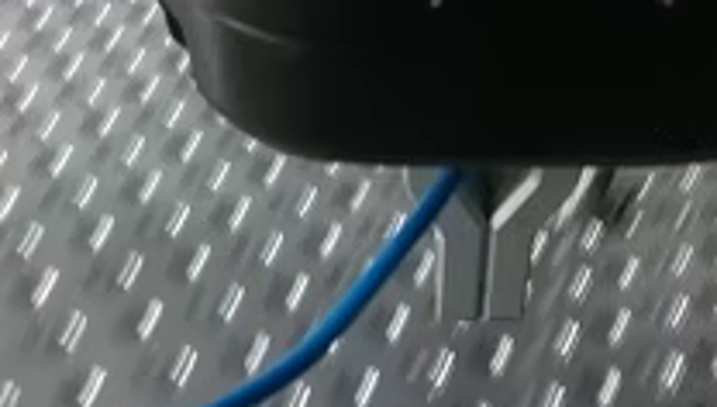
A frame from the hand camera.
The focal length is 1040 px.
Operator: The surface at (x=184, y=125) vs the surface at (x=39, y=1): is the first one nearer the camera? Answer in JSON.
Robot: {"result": true}
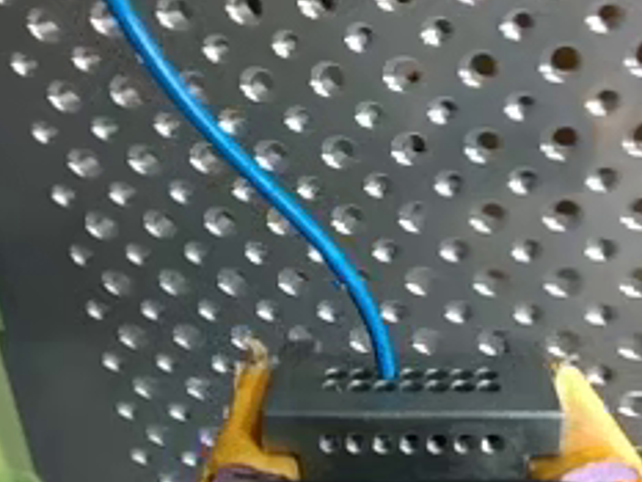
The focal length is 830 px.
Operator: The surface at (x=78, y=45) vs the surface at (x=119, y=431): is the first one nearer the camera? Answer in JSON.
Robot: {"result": true}
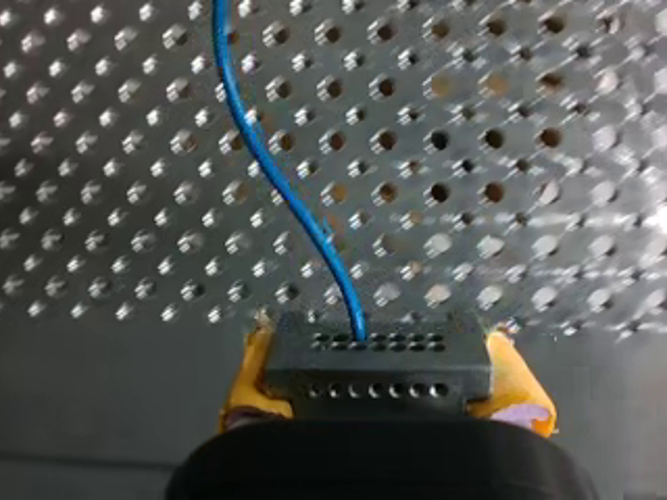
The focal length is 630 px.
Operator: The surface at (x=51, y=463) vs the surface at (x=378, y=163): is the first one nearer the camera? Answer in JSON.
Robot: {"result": false}
